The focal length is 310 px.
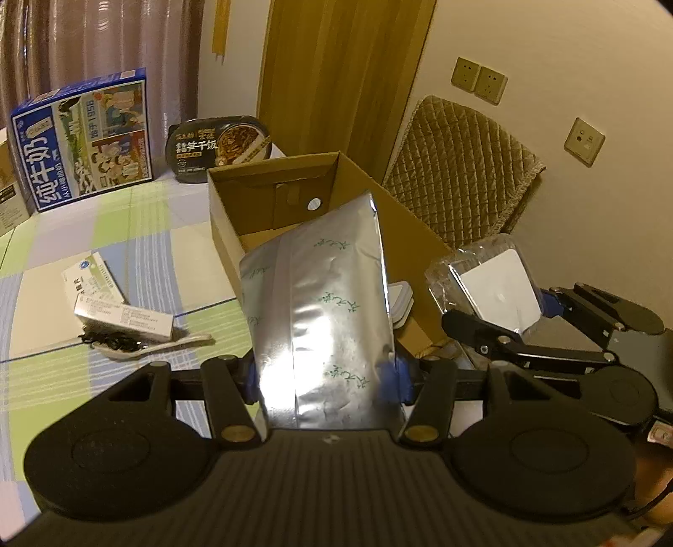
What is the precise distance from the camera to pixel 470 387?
0.279ft

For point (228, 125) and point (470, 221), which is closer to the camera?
point (228, 125)

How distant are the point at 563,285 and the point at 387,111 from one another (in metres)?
0.737

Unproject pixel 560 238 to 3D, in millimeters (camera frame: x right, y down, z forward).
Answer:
(576, -74, 634)

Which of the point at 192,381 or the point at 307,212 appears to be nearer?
the point at 192,381

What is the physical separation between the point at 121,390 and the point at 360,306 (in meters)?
0.091

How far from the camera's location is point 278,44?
23.04 inches

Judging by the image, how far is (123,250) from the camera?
0.421 m

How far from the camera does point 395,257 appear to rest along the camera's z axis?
1.427ft

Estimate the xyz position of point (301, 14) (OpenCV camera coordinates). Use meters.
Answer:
(-0.069, -0.584, 0.550)

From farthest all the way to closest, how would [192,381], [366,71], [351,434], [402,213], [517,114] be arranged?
1. [366,71]
2. [517,114]
3. [402,213]
4. [192,381]
5. [351,434]

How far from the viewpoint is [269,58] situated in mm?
601

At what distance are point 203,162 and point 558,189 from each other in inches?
31.67

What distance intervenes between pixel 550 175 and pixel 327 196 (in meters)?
0.558

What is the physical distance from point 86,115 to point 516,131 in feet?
3.118

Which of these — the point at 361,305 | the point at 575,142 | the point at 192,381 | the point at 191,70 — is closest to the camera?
the point at 192,381

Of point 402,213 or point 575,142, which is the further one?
point 575,142

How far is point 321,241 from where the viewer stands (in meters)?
0.141

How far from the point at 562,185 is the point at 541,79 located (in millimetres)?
268

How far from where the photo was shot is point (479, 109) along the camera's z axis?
28.15 inches

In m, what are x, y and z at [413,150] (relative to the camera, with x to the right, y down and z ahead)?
(0.246, -0.355, 0.879)

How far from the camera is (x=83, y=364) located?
0.931 feet

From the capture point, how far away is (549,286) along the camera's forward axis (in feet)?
2.265
